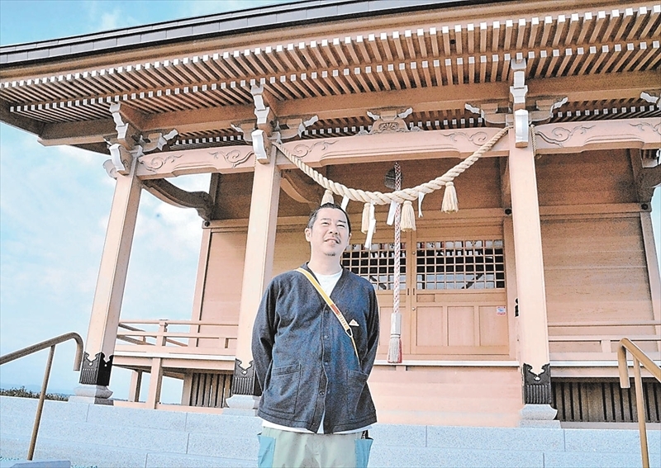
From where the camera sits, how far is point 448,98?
5969 millimetres

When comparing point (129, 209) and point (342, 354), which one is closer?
point (342, 354)

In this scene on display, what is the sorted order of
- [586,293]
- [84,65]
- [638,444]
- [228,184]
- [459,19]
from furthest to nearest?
1. [228,184]
2. [586,293]
3. [84,65]
4. [459,19]
5. [638,444]

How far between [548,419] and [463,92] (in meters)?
3.45

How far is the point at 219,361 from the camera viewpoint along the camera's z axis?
7461mm

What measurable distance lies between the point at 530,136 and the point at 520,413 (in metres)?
2.75

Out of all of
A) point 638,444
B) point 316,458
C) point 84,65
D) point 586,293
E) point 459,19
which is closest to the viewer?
point 316,458

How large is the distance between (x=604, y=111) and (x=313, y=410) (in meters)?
6.06

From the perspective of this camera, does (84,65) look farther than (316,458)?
Yes

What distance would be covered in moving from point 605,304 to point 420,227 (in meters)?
2.71

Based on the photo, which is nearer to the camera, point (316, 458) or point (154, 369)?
point (316, 458)

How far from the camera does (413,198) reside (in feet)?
18.1

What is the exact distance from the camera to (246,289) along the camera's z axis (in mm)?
5797

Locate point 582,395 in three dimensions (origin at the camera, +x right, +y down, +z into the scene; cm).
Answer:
(321, 207, 685)

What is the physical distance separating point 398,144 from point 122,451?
4.02m

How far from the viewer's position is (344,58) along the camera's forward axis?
5.52m

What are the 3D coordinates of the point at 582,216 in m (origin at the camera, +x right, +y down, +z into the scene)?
(3.54, -0.24, 7.55)

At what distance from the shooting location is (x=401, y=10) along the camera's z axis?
507 cm

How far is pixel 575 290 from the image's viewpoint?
7.34m

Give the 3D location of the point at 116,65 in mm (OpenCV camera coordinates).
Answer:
(-2368, -1869, 5949)

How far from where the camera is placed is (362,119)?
22.2ft

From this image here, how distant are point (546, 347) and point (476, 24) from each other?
3.07m

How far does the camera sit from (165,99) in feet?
21.4
